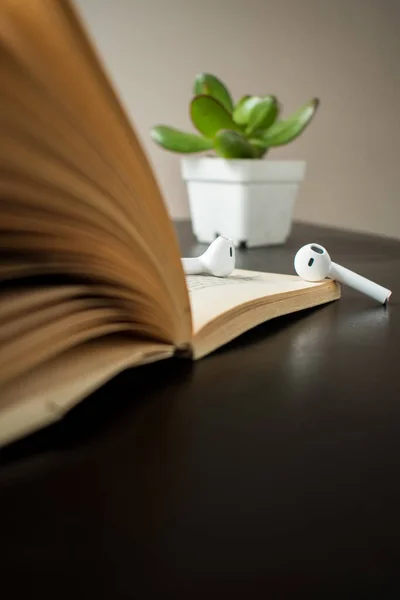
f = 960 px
(1) Does the white ceramic pot seen at x=242, y=198 measure less than 3 cm from side to side?
[A] No
[B] Yes
Solution: A
(2) Check the length of the green succulent leaf seen at x=179, y=140.
[A] 2.7 cm
[B] 3.8 cm
[C] 1.9 cm
Solution: B
(3) Can you measure the white earbud seen at x=325, y=267 to the white ceramic pot seen at x=242, y=198?
[A] 35.5 cm
[B] 16.7 cm
Solution: B
(4) From this vantage point, how far off is the green succulent leaf seen at x=179, y=140?
[A] 84.2 cm
[B] 57.6 cm
Solution: B
(5) Of the white earbud seen at x=325, y=267 and the succulent plant seen at x=233, y=123, name the bigger one.
[A] the white earbud
[B] the succulent plant
Solution: B
(6) What distance separates the succulent plant seen at x=233, y=123 from the green succulent leaf seen at x=179, y=140?
[A] 0.5 cm
[B] 3.9 cm
[C] 0.9 cm
[D] 1.9 cm
Solution: B
